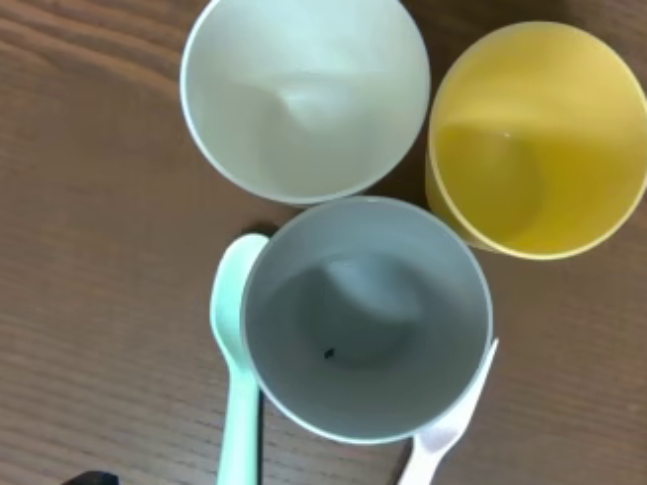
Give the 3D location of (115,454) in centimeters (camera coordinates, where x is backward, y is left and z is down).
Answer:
(-27.8, 8.6, 8.9)

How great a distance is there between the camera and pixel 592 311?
27.8 cm

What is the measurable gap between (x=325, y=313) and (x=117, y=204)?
0.099 metres

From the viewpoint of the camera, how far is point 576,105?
235 millimetres

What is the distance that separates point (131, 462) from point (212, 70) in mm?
165

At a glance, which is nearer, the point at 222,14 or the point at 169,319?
the point at 222,14

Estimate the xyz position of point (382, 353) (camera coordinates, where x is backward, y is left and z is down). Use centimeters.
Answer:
(-27.6, -2.6, 4.8)

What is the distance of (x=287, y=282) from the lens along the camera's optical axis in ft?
0.816

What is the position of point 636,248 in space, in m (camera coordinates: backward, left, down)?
(-0.280, -0.144, 0.002)

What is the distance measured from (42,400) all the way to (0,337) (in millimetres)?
31

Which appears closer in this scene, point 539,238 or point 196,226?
point 539,238

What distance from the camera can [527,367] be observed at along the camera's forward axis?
0.276 metres

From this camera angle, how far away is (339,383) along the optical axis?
252 millimetres

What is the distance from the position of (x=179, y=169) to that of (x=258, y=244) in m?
0.050

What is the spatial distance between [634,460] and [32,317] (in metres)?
0.269

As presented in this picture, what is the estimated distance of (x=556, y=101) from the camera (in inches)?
9.59

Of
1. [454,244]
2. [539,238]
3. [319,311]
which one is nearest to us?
[454,244]

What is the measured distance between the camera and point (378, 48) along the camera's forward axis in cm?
23.1

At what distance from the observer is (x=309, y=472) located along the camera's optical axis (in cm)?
27.5

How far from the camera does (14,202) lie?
29.0 cm

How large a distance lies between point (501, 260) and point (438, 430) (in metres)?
0.080

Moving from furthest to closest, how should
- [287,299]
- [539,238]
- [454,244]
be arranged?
[287,299] > [539,238] > [454,244]

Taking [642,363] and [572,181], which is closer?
[572,181]
